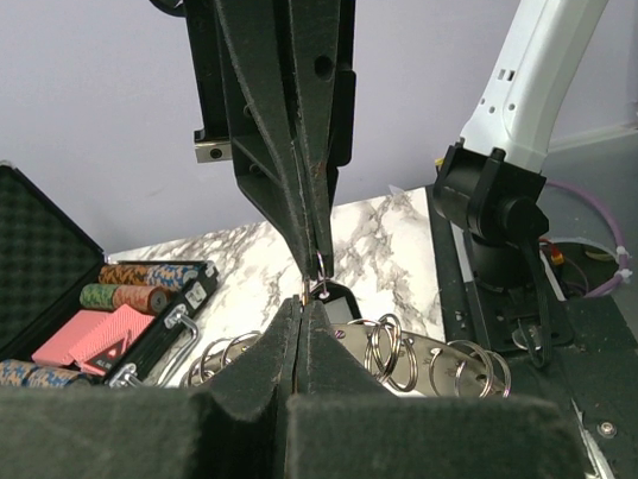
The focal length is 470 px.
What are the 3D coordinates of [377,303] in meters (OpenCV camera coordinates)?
(0.065, 0.072, 0.518)

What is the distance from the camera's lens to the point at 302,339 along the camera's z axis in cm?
10.8

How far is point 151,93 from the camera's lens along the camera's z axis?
0.726 meters

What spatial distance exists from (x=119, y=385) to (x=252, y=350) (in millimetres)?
453

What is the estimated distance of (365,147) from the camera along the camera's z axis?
0.738 meters

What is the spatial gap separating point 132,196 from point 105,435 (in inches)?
34.15

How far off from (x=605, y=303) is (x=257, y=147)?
368 millimetres

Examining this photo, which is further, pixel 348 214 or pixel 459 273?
pixel 348 214

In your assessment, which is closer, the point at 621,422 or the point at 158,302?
the point at 621,422

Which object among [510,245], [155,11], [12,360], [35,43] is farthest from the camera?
[35,43]

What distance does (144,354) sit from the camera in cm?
52.6

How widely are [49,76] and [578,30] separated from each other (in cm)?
72.7

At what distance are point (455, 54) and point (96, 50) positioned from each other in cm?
52.3

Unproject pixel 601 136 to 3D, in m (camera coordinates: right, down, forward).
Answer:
(0.403, -0.147, 0.658)

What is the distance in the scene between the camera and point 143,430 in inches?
1.24

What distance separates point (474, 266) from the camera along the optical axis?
0.489 m

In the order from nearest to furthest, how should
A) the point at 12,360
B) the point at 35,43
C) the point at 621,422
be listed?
the point at 621,422
the point at 12,360
the point at 35,43

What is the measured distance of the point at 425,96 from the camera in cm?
68.6

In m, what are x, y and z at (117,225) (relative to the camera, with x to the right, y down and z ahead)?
(-0.378, -0.026, 0.873)

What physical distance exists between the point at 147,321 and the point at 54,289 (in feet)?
0.655

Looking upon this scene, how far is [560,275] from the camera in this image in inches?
18.66

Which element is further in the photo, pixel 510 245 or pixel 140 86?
pixel 140 86

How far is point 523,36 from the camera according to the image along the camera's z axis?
37.4 centimetres
